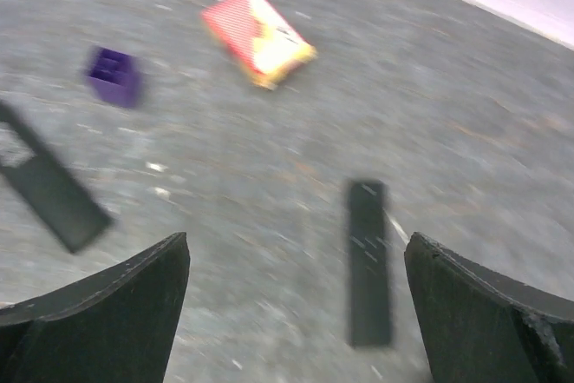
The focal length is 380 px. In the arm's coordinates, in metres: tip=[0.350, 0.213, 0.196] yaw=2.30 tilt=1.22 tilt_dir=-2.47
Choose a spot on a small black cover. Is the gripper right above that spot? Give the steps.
Small black cover: at (4, 140)
Going straight down, the gripper lands at: (263, 285)
Offset right in the picture ≈ -0.229 m
Offset up in the picture ≈ 0.117 m
Picture right, in the arm's axes = (cos(yaw), sin(yaw)) = (cos(2.30), sin(2.30)) = (-0.666, 0.746)
Picture up, in the arm's axes = (-sin(yaw), cos(yaw)) = (-0.746, -0.666)
Move = offset right × picture right + offset up × picture up = -0.229 × (-0.666, 0.746) + 0.117 × (-0.746, -0.666) = (0.065, -0.249) m
Target = tip + move = (0.350, 0.213) + (0.065, -0.249) = (0.415, -0.036) m
Distance to move = √(0.065² + (-0.249)²) = 0.257 m
Lined up (within 0.02 m)? 0.257 ≥ 0.02, so no
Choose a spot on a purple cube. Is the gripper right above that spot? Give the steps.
Purple cube: at (114, 81)
Going straight down, the gripper lands at: (263, 285)
Offset right in the picture ≈ -0.135 m
Offset up in the picture ≈ 0.162 m
Picture right, in the arm's axes = (cos(yaw), sin(yaw)) = (cos(2.30), sin(2.30)) = (-0.666, 0.746)
Picture up, in the arm's axes = (-sin(yaw), cos(yaw)) = (-0.746, -0.666)
Move = offset right × picture right + offset up × picture up = -0.135 × (-0.666, 0.746) + 0.162 × (-0.746, -0.666) = (-0.031, -0.209) m
Target = tip + move = (0.350, 0.213) + (-0.031, -0.209) = (0.319, 0.004) m
Distance to move = √((-0.031)² + (-0.209)²) = 0.211 m
Lined up (within 0.02 m)? 0.211 ≥ 0.02, so no
